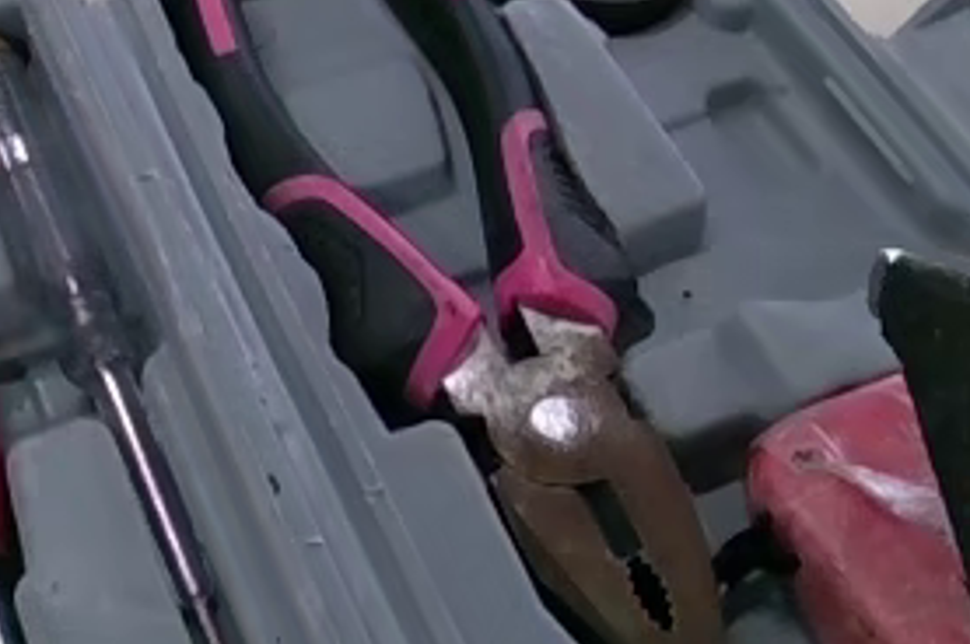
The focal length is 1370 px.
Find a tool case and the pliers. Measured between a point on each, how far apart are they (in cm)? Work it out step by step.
Tool case: at (761, 145), depth ~ 24.1 cm
Pliers: at (597, 505), depth ~ 19.5 cm
Offset across the image ~ 6.6 cm
Depth offset = 24.1 - 19.5 = 4.6 cm
Total distance = sqrt(offset across the image**2 + depth offset**2) = sqrt(6.6**2 + 4.6**2) = 8.0 cm
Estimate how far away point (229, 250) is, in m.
0.217
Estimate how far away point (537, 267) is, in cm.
21.5
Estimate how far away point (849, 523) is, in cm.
18.8
